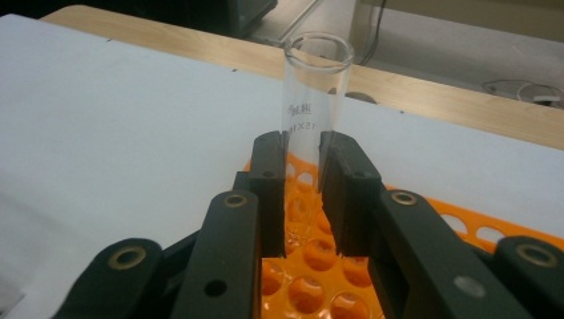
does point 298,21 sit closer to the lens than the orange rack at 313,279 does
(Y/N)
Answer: N
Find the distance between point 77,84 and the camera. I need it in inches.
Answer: 13.2 inches
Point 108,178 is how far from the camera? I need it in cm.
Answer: 24.8 centimetres
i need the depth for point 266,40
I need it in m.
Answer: 1.774 metres
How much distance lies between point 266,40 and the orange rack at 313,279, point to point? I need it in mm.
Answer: 1814 millimetres
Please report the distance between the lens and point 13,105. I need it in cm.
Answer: 30.9 centimetres
